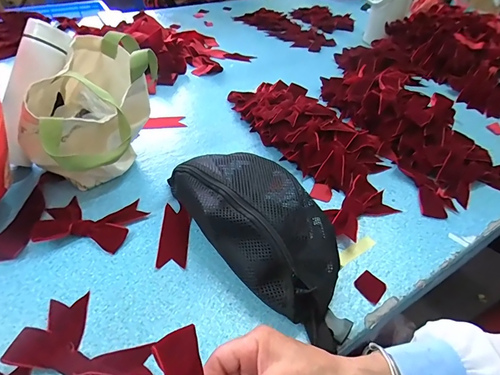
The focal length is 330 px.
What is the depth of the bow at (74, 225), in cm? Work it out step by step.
Opposite edges: (45, 210), (148, 215)
Real size ~ 14.4 cm
Size in pixels = sqrt((148 - 45)**2 + (215 - 210)**2) = 103 px
Depth = focal length * real size / size in pixels = 330 * 14.4 / 103 = 46.1 cm
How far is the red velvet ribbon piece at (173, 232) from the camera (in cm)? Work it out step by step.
Opposite edges: (168, 203), (158, 269)
Real size ~ 9.2 cm
Size in pixels = sqrt((168 - 158)**2 + (269 - 203)**2) = 67 px
Depth = focal length * real size / size in pixels = 330 * 9.2 / 67 = 45.3 cm
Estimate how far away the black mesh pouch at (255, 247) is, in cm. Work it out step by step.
Opposite edges: (178, 164), (334, 353)
Real size ~ 31.7 cm
Size in pixels = sqrt((334 - 178)**2 + (353 - 164)**2) = 245 px
Depth = focal length * real size / size in pixels = 330 * 31.7 / 245 = 42.7 cm
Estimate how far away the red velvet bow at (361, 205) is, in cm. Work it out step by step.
Opposite edges: (335, 233), (383, 192)
Real size ~ 9.5 cm
Size in pixels = sqrt((383 - 335)**2 + (233 - 192)**2) = 63 px
Depth = focal length * real size / size in pixels = 330 * 9.5 / 63 = 49.8 cm
